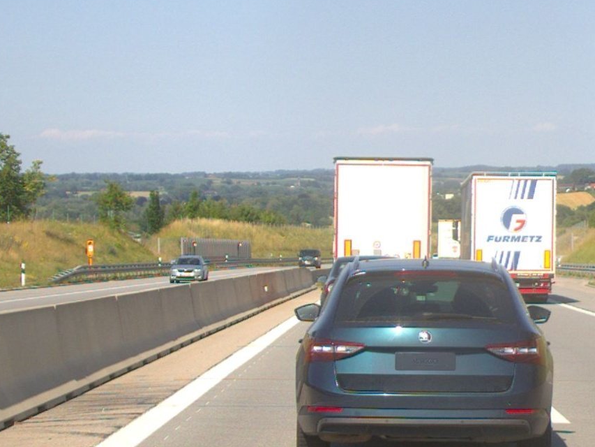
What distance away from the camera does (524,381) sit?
1457 centimetres

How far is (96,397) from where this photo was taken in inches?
980

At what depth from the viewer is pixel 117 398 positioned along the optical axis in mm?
24819

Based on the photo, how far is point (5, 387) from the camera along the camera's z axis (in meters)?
21.4

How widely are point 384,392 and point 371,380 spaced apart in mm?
117

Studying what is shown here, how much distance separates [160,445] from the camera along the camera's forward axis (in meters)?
18.2

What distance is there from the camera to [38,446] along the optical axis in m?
18.5

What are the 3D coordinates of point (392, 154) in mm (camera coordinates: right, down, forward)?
(2441, -1781, 61610)

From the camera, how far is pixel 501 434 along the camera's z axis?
14.5m

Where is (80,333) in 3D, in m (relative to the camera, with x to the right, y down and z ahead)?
(-2.40, 1.20, 26.55)

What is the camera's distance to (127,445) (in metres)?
18.2

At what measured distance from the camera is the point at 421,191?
6171 centimetres

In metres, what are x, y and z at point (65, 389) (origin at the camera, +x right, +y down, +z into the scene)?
(-2.33, 1.66, 24.19)

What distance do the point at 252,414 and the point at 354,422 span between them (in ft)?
24.4
